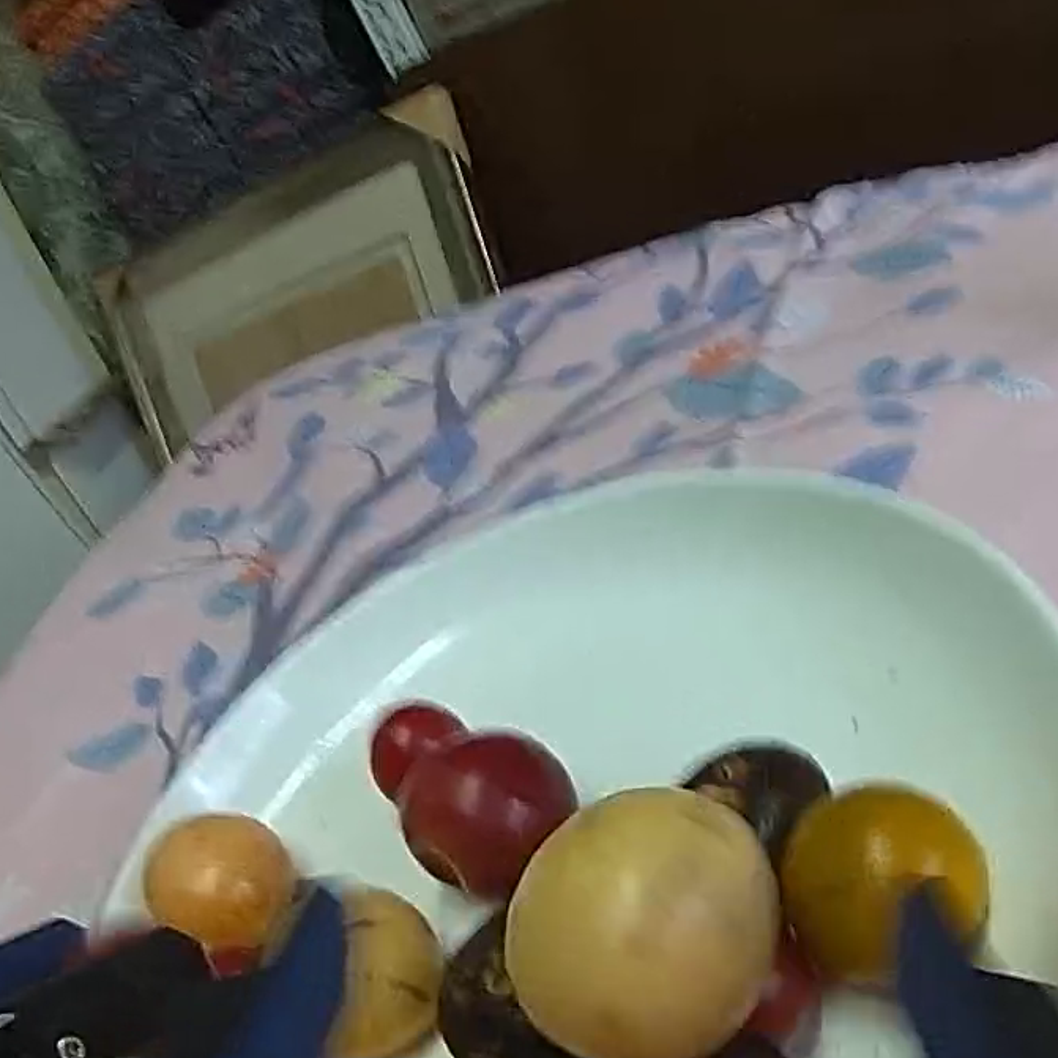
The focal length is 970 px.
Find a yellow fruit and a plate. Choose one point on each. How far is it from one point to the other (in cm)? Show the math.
Yellow fruit: pixel (640, 929), depth ≈ 13.3 cm
Plate: pixel (716, 577), depth ≈ 27.1 cm
Gap in the image plane ≈ 6.3 cm
Depth gap = 27.1 - 13.3 = 13.8 cm
Straight-line distance = sqrt(gap in the image plane^2 + depth gap^2) = sqrt(6.3^2 + 13.8^2) = 15.2 cm
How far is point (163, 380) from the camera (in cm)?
130.7
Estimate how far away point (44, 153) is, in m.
1.187
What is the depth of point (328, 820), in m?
0.272
